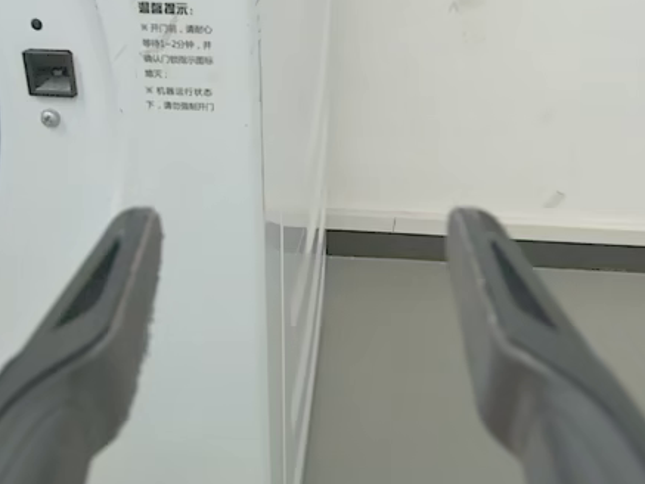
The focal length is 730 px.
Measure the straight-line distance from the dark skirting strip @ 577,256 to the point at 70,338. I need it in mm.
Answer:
Around 1038 millimetres.
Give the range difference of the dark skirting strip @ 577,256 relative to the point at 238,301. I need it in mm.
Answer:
682 millimetres behind.
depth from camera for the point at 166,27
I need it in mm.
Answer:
293 millimetres.
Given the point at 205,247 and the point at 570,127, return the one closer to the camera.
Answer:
The point at 205,247 is nearer.
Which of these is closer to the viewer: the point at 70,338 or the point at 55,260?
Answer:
The point at 70,338 is nearer the lens.
